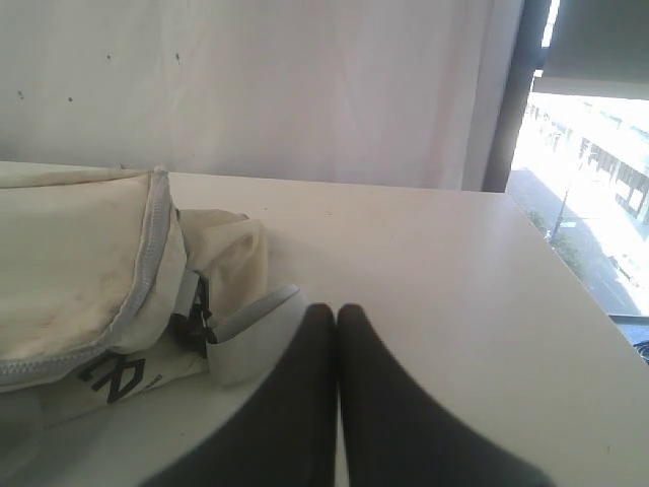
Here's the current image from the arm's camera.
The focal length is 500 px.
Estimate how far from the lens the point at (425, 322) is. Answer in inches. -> 18 in.
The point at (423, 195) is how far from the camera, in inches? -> 29 in.
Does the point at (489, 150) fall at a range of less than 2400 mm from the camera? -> Yes.
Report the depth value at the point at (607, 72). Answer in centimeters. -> 102 cm.
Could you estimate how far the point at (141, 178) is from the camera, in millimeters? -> 428 mm.
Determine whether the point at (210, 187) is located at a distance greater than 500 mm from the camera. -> Yes.
